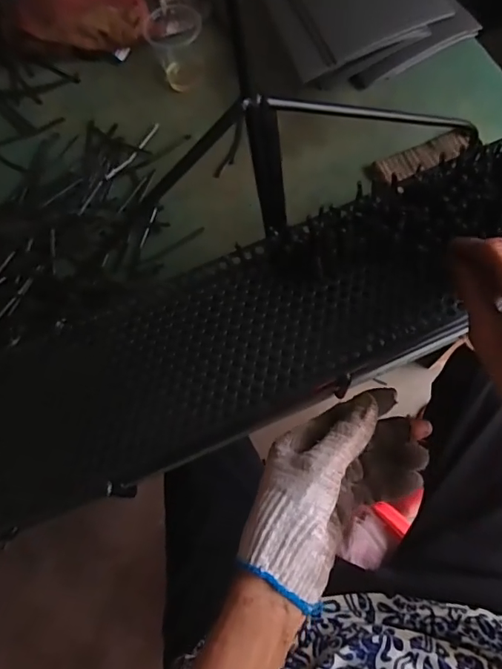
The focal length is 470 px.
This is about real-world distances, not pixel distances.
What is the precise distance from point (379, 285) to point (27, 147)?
449mm

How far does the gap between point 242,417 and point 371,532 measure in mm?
267

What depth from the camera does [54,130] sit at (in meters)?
0.572

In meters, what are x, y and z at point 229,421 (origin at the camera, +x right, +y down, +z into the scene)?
(-0.016, 0.067, 0.371)

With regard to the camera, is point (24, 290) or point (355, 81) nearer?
point (24, 290)

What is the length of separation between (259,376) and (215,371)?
3.6 cm

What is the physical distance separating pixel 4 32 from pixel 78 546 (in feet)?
2.700

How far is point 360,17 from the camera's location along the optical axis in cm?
53.4

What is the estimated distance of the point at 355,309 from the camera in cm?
39.1

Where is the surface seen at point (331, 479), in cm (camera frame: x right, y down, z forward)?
(5.0, 8.9, 29.1)

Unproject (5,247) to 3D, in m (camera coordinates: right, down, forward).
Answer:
(-0.261, -0.094, 0.513)

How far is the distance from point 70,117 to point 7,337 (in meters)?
0.294

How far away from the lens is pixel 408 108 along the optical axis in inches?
22.18

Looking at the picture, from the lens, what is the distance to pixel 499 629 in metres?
0.397

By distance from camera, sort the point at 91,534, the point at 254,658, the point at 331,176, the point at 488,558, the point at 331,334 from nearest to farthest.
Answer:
the point at 254,658, the point at 331,334, the point at 488,558, the point at 331,176, the point at 91,534

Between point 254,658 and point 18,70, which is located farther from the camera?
point 18,70

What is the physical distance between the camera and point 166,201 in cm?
53.8

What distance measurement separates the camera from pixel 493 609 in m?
0.417

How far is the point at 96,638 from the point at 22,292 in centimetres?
74.7

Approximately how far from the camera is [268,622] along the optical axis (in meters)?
0.273

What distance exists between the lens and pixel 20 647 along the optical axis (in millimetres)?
944

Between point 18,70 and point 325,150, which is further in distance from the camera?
point 18,70

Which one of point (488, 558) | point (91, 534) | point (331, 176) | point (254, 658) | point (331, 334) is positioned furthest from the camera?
point (91, 534)
